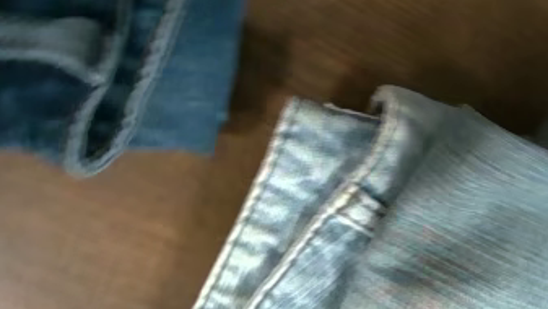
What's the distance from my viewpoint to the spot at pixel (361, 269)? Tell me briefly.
Close to 6.3 inches.
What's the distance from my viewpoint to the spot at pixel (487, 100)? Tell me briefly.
Close to 7.6 inches.
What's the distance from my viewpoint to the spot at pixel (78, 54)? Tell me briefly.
Close to 5.4 inches.
